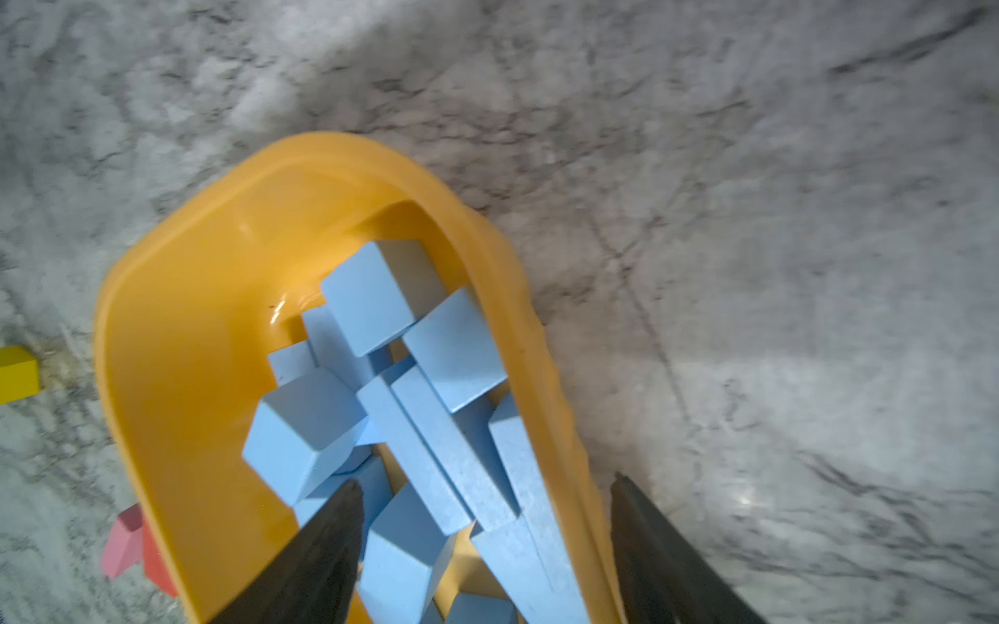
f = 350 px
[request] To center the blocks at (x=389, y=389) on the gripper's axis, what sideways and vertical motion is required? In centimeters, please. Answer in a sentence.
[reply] To face the blocks at (x=389, y=389) head-on, the hand should translate 3.6 cm to the left and 0.6 cm up.
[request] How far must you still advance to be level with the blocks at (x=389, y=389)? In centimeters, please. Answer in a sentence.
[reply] The along-axis distance from the fingertips to the blocks at (x=389, y=389) works out to 3.6 cm.
